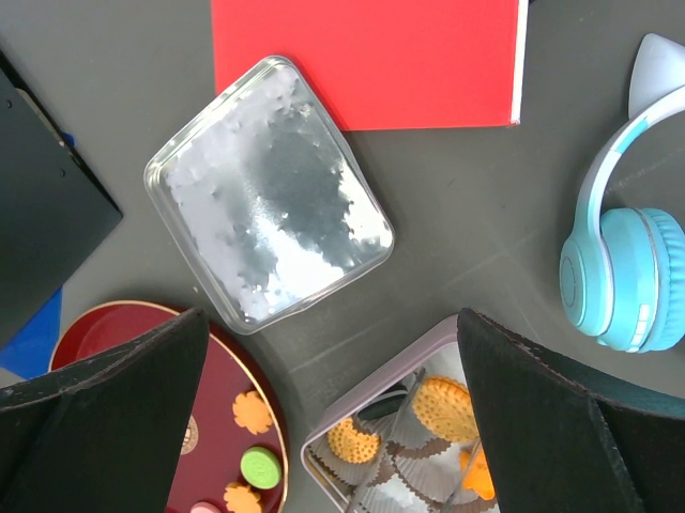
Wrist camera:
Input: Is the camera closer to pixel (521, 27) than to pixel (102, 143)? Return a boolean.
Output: True
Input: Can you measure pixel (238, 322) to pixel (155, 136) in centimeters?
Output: Roughly 19.1 centimetres.
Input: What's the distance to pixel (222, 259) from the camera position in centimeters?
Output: Roughly 39.4 centimetres.
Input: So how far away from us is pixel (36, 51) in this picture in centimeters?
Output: Roughly 41.0 centimetres.
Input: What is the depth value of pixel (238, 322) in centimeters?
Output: Roughly 40.2 centimetres.
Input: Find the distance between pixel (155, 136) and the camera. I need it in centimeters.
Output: Roughly 39.0 centimetres.
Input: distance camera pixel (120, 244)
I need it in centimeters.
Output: Roughly 43.1 centimetres.
